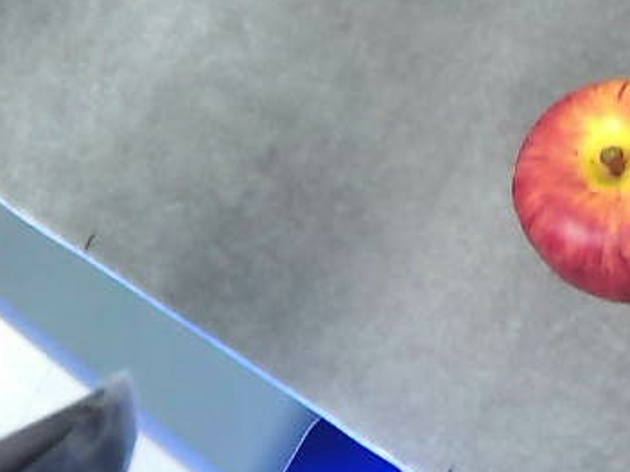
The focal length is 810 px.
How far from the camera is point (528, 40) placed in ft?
1.104

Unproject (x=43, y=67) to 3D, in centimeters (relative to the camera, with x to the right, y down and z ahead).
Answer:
(-14.9, -9.4, 47.7)

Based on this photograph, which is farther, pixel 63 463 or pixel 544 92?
pixel 544 92

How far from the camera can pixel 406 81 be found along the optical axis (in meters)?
0.361

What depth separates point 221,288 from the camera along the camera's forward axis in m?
0.380

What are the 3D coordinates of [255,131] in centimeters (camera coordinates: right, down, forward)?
(-2.8, -5.0, 39.4)

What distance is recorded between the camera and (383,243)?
1.134ft

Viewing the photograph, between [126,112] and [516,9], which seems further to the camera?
[126,112]

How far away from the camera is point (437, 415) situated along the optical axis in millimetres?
314

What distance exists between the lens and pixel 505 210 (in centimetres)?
32.2

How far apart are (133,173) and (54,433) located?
1.122 feet

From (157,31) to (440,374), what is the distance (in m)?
0.244

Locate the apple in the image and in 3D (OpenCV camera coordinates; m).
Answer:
(627, 191), at (0.095, -0.014, 0.237)

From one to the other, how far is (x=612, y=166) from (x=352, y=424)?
0.151 meters

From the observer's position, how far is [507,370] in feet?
1.001

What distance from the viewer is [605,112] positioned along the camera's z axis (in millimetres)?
249

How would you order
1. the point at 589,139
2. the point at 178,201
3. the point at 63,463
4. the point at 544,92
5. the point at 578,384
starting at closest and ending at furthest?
the point at 63,463 → the point at 589,139 → the point at 578,384 → the point at 544,92 → the point at 178,201

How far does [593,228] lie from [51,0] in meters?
0.368
